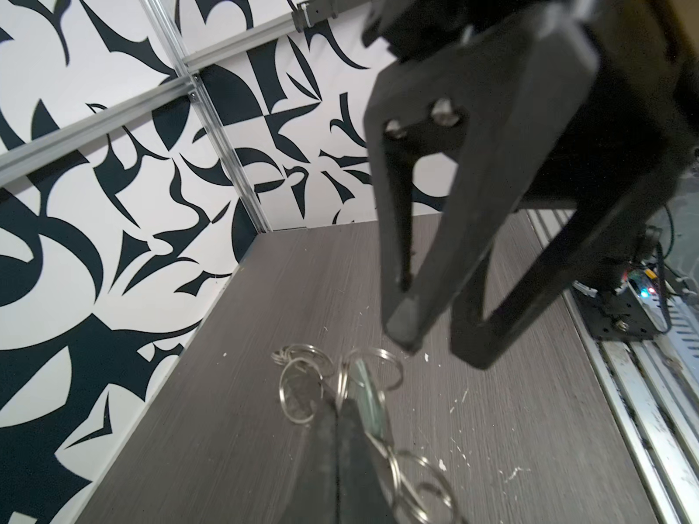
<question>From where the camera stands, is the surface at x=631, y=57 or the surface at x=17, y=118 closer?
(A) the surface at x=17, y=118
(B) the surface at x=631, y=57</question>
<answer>B</answer>
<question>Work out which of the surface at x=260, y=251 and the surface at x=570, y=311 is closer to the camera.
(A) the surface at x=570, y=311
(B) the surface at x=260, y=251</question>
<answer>A</answer>
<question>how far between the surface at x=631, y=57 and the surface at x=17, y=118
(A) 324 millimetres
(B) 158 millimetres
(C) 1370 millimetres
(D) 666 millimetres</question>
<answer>D</answer>
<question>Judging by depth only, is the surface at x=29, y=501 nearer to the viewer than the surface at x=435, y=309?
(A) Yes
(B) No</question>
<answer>B</answer>
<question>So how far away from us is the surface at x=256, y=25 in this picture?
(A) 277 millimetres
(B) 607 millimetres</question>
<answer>B</answer>
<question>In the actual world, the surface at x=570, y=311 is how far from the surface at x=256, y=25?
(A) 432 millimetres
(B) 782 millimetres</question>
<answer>B</answer>
